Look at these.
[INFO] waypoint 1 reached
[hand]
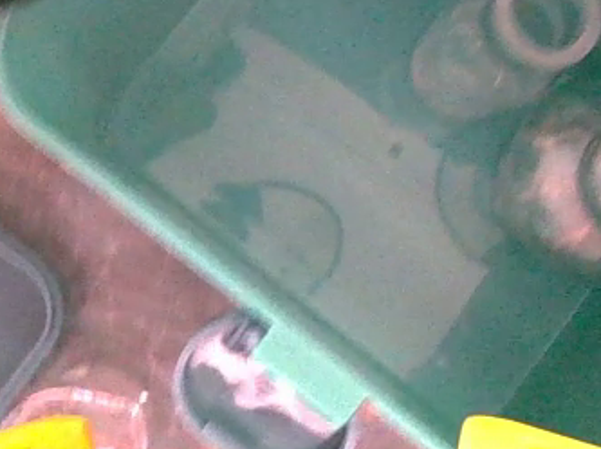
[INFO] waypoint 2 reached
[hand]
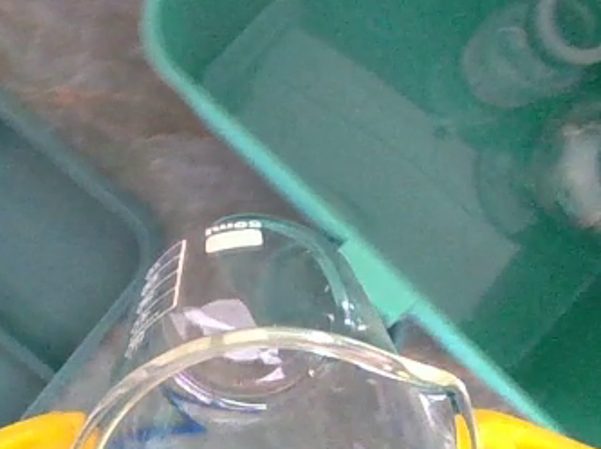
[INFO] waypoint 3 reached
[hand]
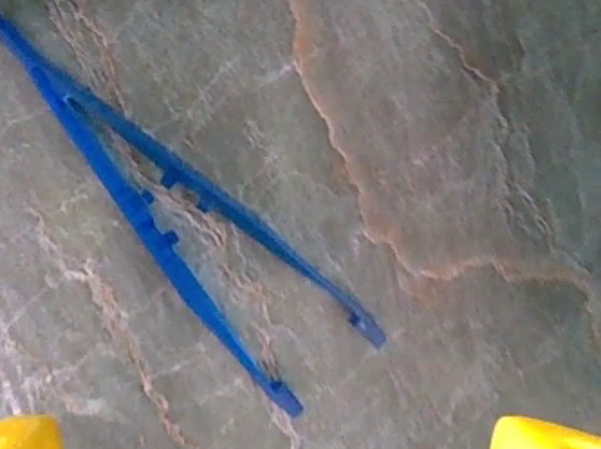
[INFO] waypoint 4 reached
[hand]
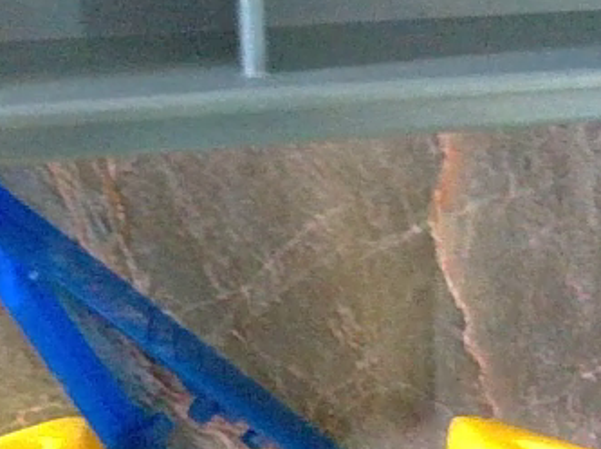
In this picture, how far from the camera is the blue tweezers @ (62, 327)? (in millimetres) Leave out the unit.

82

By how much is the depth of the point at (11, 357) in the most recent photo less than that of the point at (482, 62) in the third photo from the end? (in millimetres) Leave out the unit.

230

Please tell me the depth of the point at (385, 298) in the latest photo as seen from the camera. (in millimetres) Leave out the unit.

92

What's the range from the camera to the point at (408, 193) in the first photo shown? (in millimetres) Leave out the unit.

290

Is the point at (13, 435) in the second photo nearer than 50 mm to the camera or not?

no

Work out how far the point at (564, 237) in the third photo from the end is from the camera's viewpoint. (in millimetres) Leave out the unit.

334

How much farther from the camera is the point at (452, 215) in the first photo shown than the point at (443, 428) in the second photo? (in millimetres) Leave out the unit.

209

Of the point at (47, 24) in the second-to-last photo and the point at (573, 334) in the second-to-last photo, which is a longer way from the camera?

point at (573, 334) in the second-to-last photo

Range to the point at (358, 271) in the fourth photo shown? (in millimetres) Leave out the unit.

90

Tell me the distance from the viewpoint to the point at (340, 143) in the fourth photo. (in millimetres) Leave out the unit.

83

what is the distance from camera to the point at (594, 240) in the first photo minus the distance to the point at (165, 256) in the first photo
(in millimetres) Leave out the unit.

-39

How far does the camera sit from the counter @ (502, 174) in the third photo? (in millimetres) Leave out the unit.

163

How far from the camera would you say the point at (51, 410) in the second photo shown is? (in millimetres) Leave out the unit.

329

